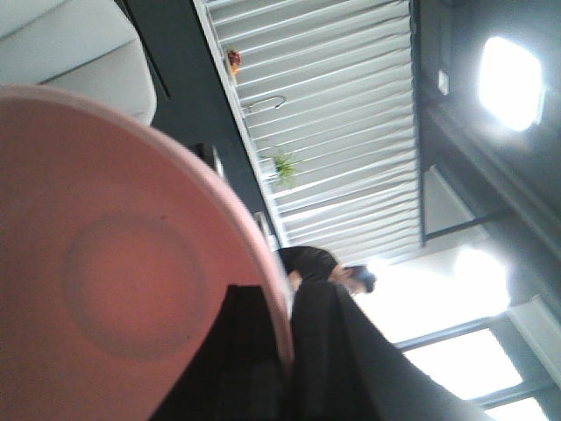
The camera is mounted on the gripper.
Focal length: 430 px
Check if the spot at pixel 304,308 is closer to camera than the spot at pixel 52,59.

yes

What's the range from the camera to the spot at pixel 25,296, in millimetres?

About 154 millimetres.

depth from camera for the spot at pixel 166,176
Measure in millimetres.

About 132 millimetres from the camera.

How far is the spot at pixel 93,127 from me, looking through this camera, in millimetres?

I'd estimate 122 millimetres.

is the spot at pixel 70,180 further away than 210 millimetres from cam

no

The spot at pixel 202,345: less than 70 millimetres from camera?

no

How long would a straight line from the spot at pixel 52,59 to the spot at pixel 202,345 be, in millimetres?

I get 984 millimetres.

